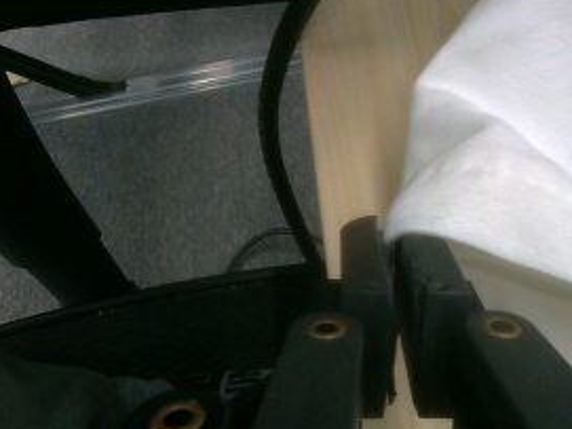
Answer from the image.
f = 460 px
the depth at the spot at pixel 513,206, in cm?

roughly 11.4 cm

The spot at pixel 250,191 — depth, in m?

roughly 0.975 m

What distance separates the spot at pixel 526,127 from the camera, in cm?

roughly 14.8 cm

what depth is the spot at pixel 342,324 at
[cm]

roughly 7.0 cm

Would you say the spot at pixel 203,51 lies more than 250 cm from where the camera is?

no

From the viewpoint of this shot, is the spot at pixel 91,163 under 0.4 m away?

no

